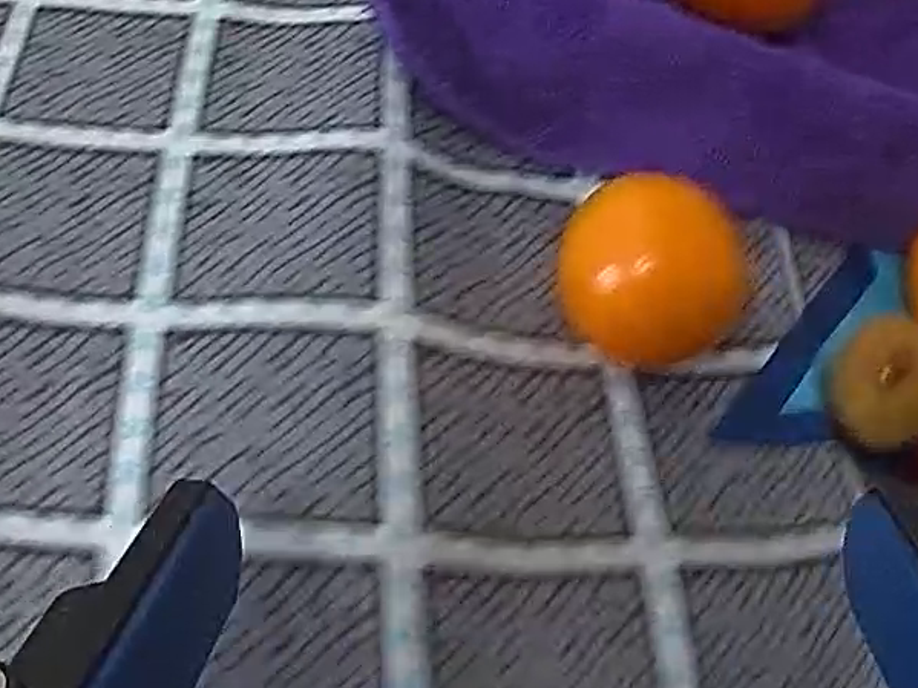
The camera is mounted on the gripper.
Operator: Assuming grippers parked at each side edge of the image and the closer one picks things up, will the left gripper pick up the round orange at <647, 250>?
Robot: no
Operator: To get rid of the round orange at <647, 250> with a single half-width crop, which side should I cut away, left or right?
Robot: right
